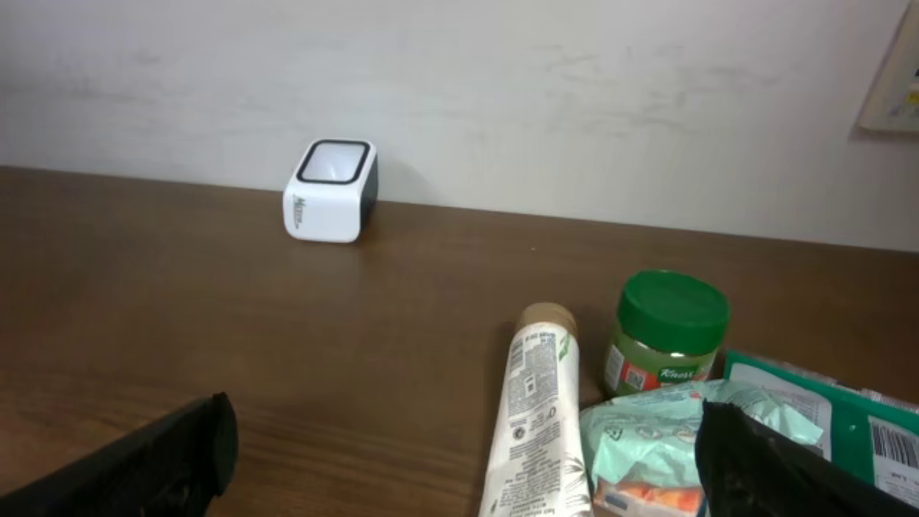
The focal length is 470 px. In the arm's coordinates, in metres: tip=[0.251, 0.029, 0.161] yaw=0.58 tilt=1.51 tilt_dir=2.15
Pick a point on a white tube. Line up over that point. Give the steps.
White tube: at (537, 474)
Going straight down, the gripper lands: below the picture
Error right in the picture ≈ 0.043 m
Error up in the picture ≈ 0.091 m
Picture right, in the arm's axes = (cos(yaw), sin(yaw)) = (cos(0.58), sin(0.58)) = (0.836, 0.548)
Picture up, in the arm's axes = (-sin(yaw), cos(yaw)) = (-0.548, 0.836)
Move = error right · picture right + error up · picture up = 0.043 · (0.836, 0.548) + 0.091 · (-0.548, 0.836) = (-0.014, 0.100) m
Target = tip + move = (0.251, 0.029) + (-0.014, 0.100) = (0.237, 0.129) m
Length of the move = √((-0.014)² + 0.100²) = 0.101 m
Lined up before the move (within 0.02 m)? 0.101 ≥ 0.02, so no
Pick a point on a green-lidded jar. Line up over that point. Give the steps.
Green-lidded jar: at (675, 309)
Going straight down, the gripper lands: below the picture
Error right in the picture ≈ 0.139 m
Error up in the picture ≈ 0.177 m
Picture right, in the arm's axes = (cos(yaw), sin(yaw)) = (cos(0.58), sin(0.58)) = (0.836, 0.548)
Picture up, in the arm's axes = (-sin(yaw), cos(yaw)) = (-0.548, 0.836)
Move = error right · picture right + error up · picture up = 0.139 · (0.836, 0.548) + 0.177 · (-0.548, 0.836) = (0.019, 0.224) m
Target = tip + move = (0.251, 0.029) + (0.019, 0.224) = (0.270, 0.253) m
Length of the move = √(0.019² + 0.224²) = 0.225 m
Lined up before the move (within 0.02 m)? 0.225 ≥ 0.02, so no
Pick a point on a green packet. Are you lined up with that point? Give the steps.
Green packet: at (869, 422)
Going straight down, the gripper lands: below the picture
Error right in the picture ≈ 0.273 m
Error up in the picture ≈ 0.151 m
Picture right, in the arm's axes = (cos(yaw), sin(yaw)) = (cos(0.58), sin(0.58)) = (0.836, 0.548)
Picture up, in the arm's axes = (-sin(yaw), cos(yaw)) = (-0.548, 0.836)
Move = error right · picture right + error up · picture up = 0.273 · (0.836, 0.548) + 0.151 · (-0.548, 0.836) = (0.145, 0.276) m
Target = tip + move = (0.251, 0.029) + (0.145, 0.276) = (0.396, 0.305) m
Length of the move = √(0.145² + 0.276²) = 0.312 m
Lined up (within 0.02 m)? 0.312 ≥ 0.02, so no
